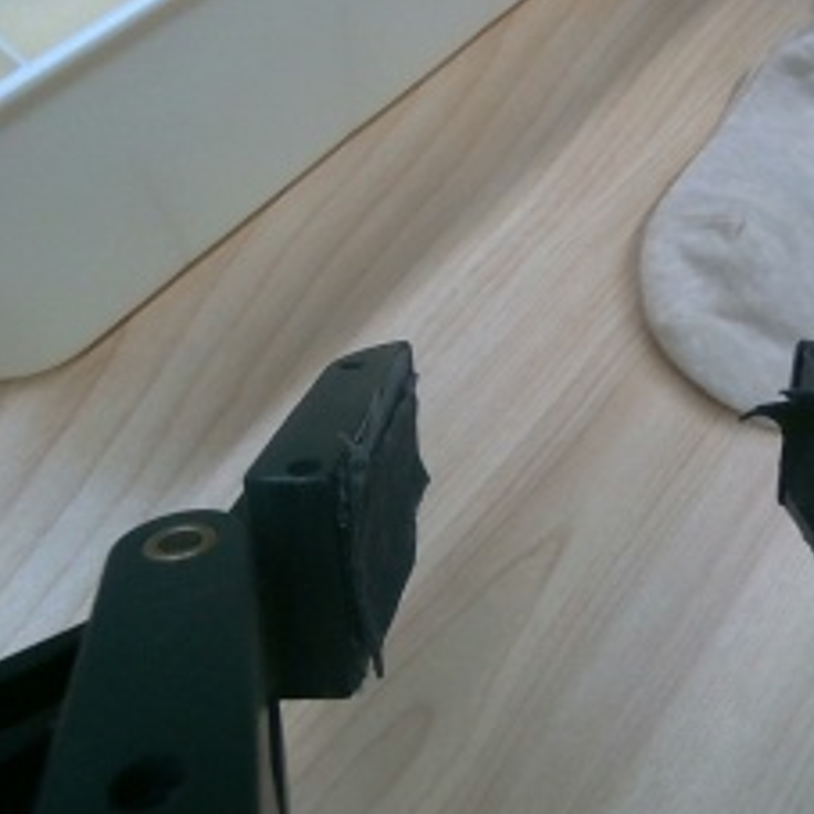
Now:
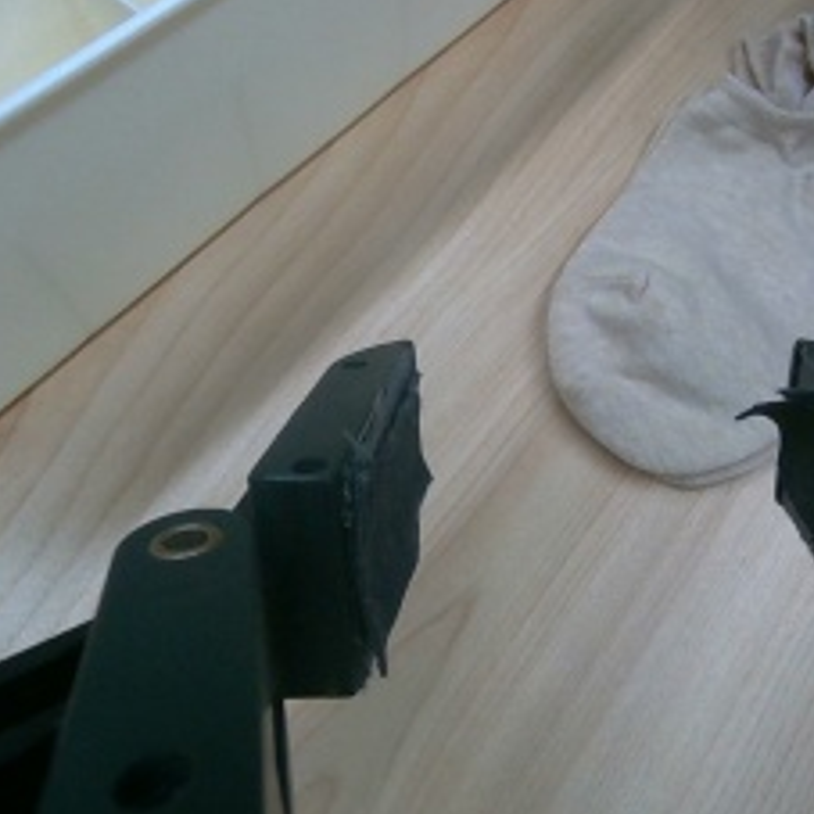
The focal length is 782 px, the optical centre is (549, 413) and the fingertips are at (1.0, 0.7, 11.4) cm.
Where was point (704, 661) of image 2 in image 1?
[802, 604]
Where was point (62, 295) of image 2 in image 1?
[165, 220]
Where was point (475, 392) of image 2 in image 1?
[566, 331]
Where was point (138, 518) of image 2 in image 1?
[233, 445]
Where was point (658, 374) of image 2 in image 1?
[754, 315]
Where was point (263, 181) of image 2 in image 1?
[355, 117]
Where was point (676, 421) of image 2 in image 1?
[771, 362]
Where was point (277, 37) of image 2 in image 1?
out of view
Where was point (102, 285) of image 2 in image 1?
[202, 211]
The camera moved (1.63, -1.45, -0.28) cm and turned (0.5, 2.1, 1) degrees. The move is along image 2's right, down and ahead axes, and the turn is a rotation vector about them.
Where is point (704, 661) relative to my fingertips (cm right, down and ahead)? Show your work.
In image 1: (802, 604)
Lens distortion: small
Without the rotation = (802, 604) rotated by (-0.5, -2.1, -1) degrees = (775, 605)
Parallax in x = 775 - 704 = 71 px
Pixels from centre = 775 - 549 = 226 px
Depth = (focal length · move right - pixels from centre · move ahead) / parallax = (782 · 1.63 - 226 · (-0.28)) / 71 = (1274.66 - (-63.28)) / 71 = 1337.94 / 71 = 18.8 cm
Right of the camera = (x - centre x) · depth / focal length = (704 - 549) · 18.8 / 782 = 3.7 cm
Down from the camera = (y - centre y) · depth / focal length = (661 - 413) · 18.8 / 782 = 6.0 cm
Offset = (right, down, depth) - fingertips = (3.7, 6.0, 18.8) - (1.0, 0.7, 11.4) = (2.7, 5.3, 7.4) cm
Would the fingertips close on that exact spot? no
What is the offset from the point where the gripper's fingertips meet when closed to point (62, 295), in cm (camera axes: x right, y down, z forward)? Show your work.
In image 1: (165, 220)
Lens distortion: small
Without the rotation = (165, 220) rotated by (-0.5, -2.1, -1) degrees = (126, 231)
Parallax in x = 126 - 62 = 64 px
Pixels from centre = 126 - 549 = -423 px
Depth = (focal length · move right - pixels from centre · move ahead) / parallax = (782 · 1.63 - (-423) · (-0.28)) / 64 = (1274.66 - 118.44) / 64 = 1156.22 / 64 = 18.1 cm
Right of the camera = (x - centre x) · depth / focal length = (62 - 549) · 18.1 / 782 = -11.3 cm
Down from the camera = (y - centre y) · depth / focal length = (295 - 413) · 18.1 / 782 = -2.7 cm
Offset = (right, down, depth) - fingertips = (-11.3, -2.7, 18.1) - (1.0, 0.7, 11.4) = (-12.3, -3.4, 6.7) cm
Would the fingertips close on that exact spot? no
